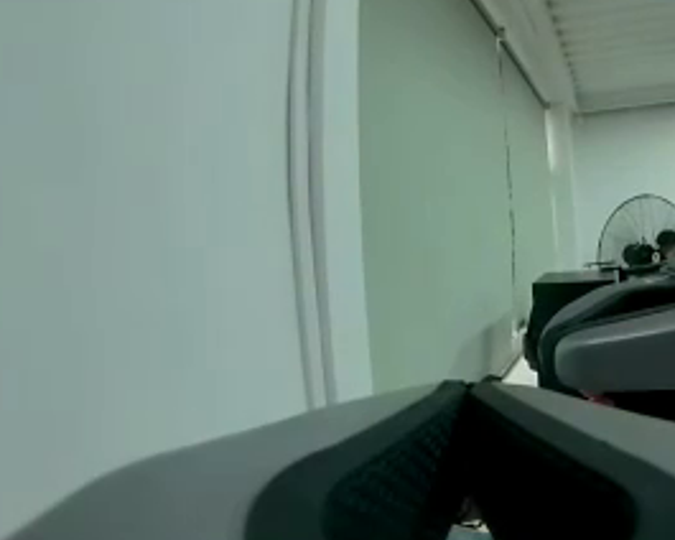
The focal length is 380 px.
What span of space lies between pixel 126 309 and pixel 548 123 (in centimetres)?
415.3

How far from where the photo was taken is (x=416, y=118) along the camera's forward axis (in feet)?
4.16

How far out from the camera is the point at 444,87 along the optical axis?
145.0 centimetres

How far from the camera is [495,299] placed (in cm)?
193.5

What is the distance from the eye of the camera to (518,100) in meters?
2.46

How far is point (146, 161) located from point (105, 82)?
0.09 meters

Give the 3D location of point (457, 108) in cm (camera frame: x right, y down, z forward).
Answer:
(51.3, -72.4, 155.7)

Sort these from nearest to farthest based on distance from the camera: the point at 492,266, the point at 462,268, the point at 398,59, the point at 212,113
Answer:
the point at 212,113, the point at 398,59, the point at 462,268, the point at 492,266

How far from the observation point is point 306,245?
57.1 centimetres

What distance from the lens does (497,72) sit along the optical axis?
204.0 centimetres

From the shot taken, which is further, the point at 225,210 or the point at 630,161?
the point at 630,161

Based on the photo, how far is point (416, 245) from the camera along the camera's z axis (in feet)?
4.22

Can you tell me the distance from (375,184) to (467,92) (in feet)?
3.15

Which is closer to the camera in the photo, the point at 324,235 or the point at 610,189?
the point at 324,235

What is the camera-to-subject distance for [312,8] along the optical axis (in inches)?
21.55

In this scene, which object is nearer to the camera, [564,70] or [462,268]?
[462,268]

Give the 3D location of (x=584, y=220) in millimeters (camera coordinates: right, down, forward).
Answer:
(2687, -486, 3615)

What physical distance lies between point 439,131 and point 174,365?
51.69 inches

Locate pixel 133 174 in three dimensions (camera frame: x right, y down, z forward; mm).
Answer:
(-216, -91, 395)

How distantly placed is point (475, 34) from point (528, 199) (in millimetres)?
1377

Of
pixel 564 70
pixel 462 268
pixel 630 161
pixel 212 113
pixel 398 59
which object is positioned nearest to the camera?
pixel 212 113

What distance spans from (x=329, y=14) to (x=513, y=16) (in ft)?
6.88

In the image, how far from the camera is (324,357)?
58.7cm
